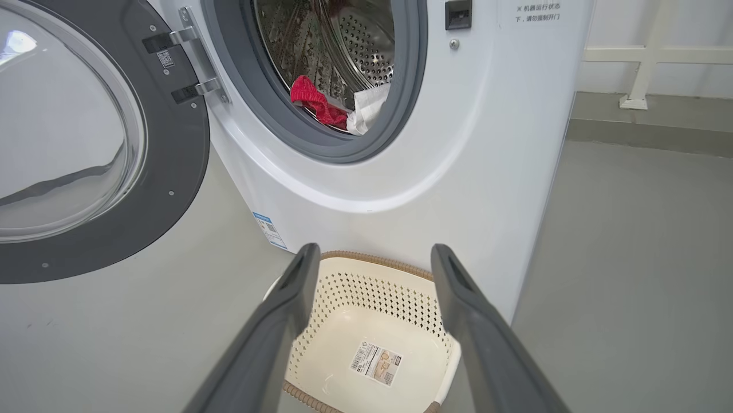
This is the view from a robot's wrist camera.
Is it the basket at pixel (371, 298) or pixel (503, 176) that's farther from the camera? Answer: basket at pixel (371, 298)
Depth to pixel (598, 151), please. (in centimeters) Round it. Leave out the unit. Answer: 79
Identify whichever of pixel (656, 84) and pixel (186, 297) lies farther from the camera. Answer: pixel (656, 84)
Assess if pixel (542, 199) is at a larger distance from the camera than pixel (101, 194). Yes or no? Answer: no
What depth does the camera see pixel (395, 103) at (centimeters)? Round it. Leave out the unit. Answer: 30
